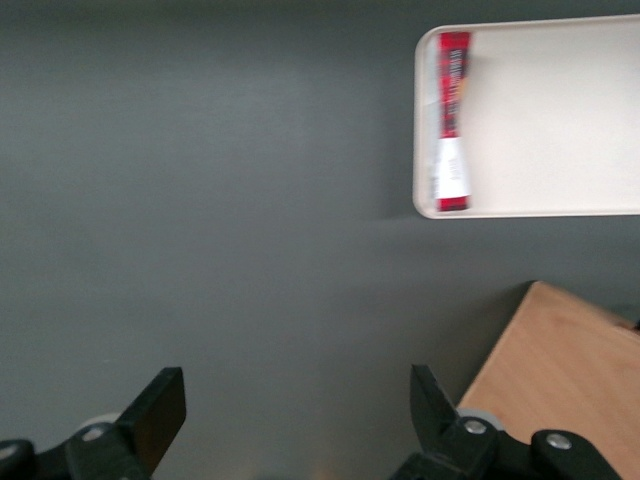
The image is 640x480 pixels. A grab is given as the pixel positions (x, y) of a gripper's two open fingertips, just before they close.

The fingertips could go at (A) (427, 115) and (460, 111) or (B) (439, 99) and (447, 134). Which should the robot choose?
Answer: A

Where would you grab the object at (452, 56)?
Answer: [[423, 128], [460, 125]]

